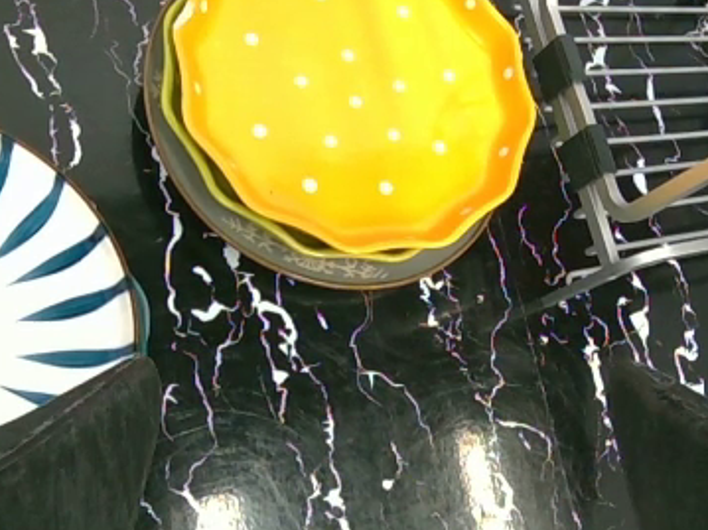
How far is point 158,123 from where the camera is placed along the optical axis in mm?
388

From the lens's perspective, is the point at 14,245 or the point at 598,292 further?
the point at 598,292

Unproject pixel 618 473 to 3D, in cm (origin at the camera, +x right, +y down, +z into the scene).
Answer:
(16.4, 13.0, 46.4)

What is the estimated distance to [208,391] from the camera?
0.395 meters

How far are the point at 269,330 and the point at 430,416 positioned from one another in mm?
104

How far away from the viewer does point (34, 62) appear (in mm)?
413

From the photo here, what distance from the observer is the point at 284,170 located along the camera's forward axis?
390mm

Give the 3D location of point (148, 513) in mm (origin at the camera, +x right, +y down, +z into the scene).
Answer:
(-97, 119, 369)

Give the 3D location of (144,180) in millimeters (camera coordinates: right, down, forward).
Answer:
(-110, -45, 415)

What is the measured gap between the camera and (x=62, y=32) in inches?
16.66

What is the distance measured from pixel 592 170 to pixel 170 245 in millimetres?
233

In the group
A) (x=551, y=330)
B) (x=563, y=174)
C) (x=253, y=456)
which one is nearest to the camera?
(x=253, y=456)

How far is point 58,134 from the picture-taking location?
16.01 inches

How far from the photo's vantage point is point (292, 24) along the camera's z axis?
416 mm

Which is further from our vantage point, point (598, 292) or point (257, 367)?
point (598, 292)

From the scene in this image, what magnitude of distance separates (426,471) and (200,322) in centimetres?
14.8

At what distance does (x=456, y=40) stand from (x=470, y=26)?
0.012m

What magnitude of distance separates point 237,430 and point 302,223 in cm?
11.2

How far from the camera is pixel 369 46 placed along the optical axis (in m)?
0.426

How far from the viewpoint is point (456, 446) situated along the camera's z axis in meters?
0.433

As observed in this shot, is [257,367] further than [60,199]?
Yes

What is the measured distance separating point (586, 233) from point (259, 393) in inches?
9.69

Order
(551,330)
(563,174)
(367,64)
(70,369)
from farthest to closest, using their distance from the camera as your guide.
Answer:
1. (563,174)
2. (551,330)
3. (367,64)
4. (70,369)
